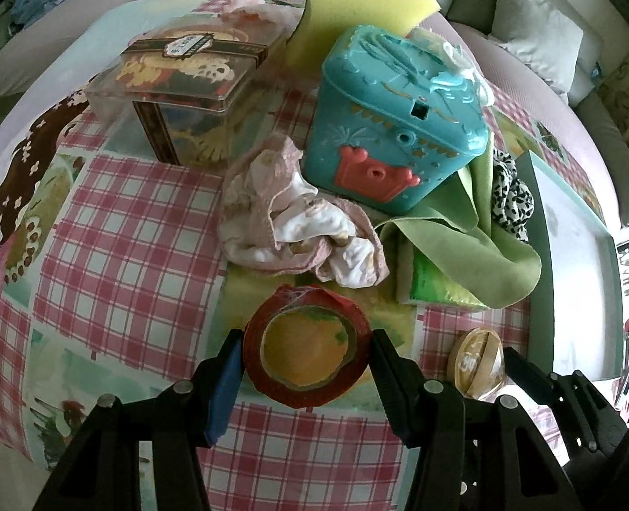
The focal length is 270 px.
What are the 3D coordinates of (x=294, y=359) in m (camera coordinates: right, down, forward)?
(-0.010, 0.053, 0.130)

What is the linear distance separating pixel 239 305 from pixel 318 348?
0.153 ft

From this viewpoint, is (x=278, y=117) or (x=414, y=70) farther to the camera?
(x=278, y=117)

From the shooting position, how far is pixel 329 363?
13.3cm

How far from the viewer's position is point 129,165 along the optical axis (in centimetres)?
14.3

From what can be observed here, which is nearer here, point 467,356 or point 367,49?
point 367,49

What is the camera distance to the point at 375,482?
0.11 metres

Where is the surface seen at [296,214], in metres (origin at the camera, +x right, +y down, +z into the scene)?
(-0.008, -0.017, 0.112)

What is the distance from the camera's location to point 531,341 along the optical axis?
0.536 ft

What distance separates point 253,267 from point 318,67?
144 mm

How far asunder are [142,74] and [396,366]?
18.1 centimetres

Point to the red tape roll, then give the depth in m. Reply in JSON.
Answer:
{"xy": [306, 351], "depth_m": 0.132}

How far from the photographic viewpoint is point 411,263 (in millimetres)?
140

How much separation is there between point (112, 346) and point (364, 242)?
14.3 centimetres

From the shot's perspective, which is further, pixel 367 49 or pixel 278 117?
pixel 278 117

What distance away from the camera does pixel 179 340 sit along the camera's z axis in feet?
0.39

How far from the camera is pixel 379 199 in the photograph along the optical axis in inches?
6.04

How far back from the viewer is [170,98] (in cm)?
10.0
